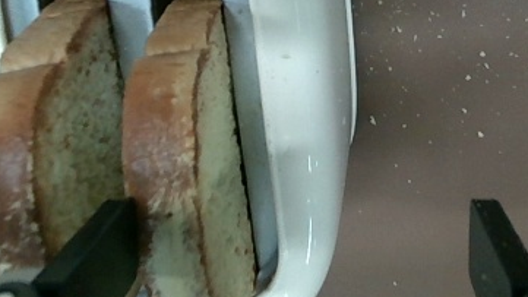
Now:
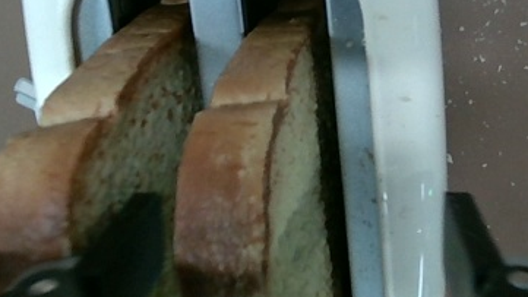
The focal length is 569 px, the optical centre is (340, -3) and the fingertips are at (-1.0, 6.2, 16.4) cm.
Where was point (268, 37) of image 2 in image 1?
[189, 3]
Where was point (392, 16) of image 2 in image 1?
out of view
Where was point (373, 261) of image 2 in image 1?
[268, 195]
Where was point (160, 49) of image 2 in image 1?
[96, 11]
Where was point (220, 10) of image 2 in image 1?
out of view
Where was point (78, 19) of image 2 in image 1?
out of view
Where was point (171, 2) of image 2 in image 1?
out of view
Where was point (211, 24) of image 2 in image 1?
out of view
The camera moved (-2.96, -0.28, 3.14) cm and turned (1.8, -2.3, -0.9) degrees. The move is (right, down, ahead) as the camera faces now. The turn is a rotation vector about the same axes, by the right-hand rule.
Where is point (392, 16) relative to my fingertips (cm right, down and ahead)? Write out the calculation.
Same point in image 1: out of view, so can't triangulate
Estimated depth: about 16.1 cm
Right of the camera = (x - centre x) * depth / focal length = (392 - 340) * 16.1 / 569 = 1.5 cm
Down from the camera = (y - centre y) * depth / focal length = (16 - (-3)) * 16.1 / 569 = 0.5 cm
Offset = (right, down, depth) - fingertips = (1.5, 0.5, 16.1) - (-1.0, 6.2, 16.4) = (2.5, -5.7, -0.3) cm
Between the fingers? no
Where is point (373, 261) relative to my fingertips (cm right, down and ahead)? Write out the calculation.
Same point in image 1: (268, 195)
Lens distortion: small
With the camera's turn undone = (268, 195) rotated by (-1.8, 2.3, 0.9) degrees = (287, 213)
Disparity in x = 287 - 373 = -86 px
Pixels from centre = 287 - 340 = -53 px
Depth = (focal length * move right - pixels from centre * move ahead) / disparity = (569 * (-2.96) - (-53) * 3.14) / (-86) = (-1684.24 - (-166.42)) / (-86) = -1517.82 / (-86) = 17.6 cm
Right of the camera = (x - centre x) * depth / focal length = (373 - 340) * 17.6 / 569 = 1.0 cm
Down from the camera = (y - centre y) * depth / focal length = (261 - (-3)) * 17.6 / 569 = 8.2 cm
Offset = (right, down, depth) - fingertips = (1.0, 8.2, 17.6) - (-1.0, 6.2, 16.4) = (2.0, 2.0, 1.2) cm
Between the fingers? no
